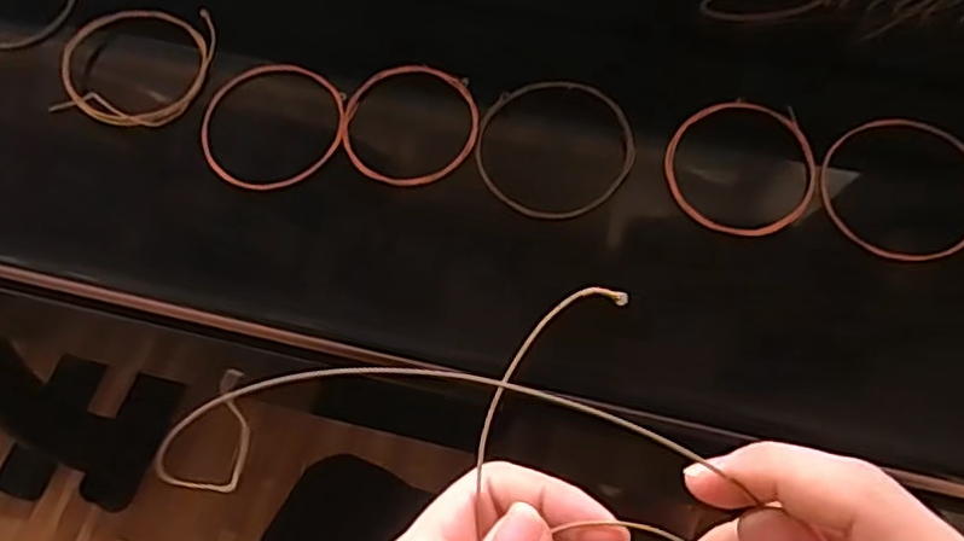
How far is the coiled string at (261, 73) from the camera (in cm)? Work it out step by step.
Edges: (200, 124), (345, 124)
Actual size ≈ 7.5 cm
Size in pixels = 345 − 200 = 145 px
Focal length ≈ 760 px
Distance = focal length × actual size / size in pixels = 760 × 7.5 / 145 = 39.3 cm
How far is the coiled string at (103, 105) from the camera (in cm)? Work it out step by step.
Edges: (59, 66), (210, 66)
Actual size ≈ 8.1 cm
Size in pixels = 210 − 59 = 151 px
Distance = focal length × actual size / size in pixels = 760 × 8.1 / 151 = 40.8 cm
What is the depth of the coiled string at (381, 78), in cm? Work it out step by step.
Edges: (343, 125), (479, 125)
Actual size ≈ 6.9 cm
Size in pixels = 479 − 343 = 136 px
Distance = focal length × actual size / size in pixels = 760 × 6.9 / 136 = 38.6 cm
